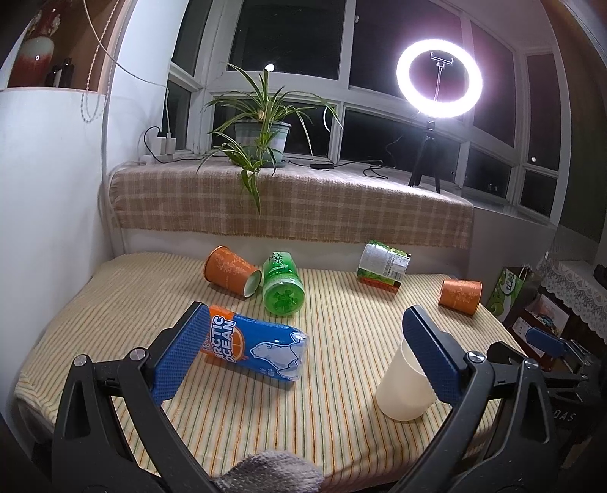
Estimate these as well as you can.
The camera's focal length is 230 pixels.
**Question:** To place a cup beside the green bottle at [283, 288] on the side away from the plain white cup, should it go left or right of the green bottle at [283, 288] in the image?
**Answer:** left

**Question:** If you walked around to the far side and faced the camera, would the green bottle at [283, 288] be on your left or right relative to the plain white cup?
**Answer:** right

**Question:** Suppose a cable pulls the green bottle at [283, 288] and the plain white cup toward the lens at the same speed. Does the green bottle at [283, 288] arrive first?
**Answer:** no

